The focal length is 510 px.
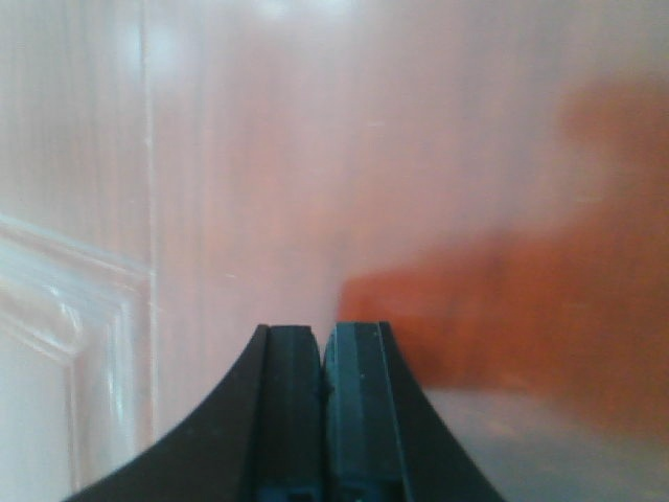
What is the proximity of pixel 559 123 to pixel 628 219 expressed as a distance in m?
0.021

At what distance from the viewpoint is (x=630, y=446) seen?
0.342ft

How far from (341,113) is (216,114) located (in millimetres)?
38

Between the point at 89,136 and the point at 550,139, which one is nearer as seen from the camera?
the point at 550,139

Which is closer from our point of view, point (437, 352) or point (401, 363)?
point (401, 363)

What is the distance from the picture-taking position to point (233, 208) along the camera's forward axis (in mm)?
143

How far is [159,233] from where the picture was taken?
6.26 inches

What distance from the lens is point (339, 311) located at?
0.133 metres

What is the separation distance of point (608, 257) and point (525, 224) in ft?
0.052

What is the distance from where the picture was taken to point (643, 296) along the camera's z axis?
9.6 cm

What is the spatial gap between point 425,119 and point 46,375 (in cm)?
18.7

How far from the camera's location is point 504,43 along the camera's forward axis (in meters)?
0.099

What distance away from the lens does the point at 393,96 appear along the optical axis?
11.2cm

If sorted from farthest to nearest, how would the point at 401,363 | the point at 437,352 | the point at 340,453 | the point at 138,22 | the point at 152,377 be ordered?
the point at 152,377
the point at 138,22
the point at 437,352
the point at 401,363
the point at 340,453

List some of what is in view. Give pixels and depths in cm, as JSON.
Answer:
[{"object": "glossy door panel", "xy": [210, 157], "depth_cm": 14.2}]

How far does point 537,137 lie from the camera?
10.0 centimetres

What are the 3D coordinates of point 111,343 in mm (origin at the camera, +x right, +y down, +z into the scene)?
(-75, 41, 184)

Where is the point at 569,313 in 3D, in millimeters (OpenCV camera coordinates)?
(49, 17, 104)
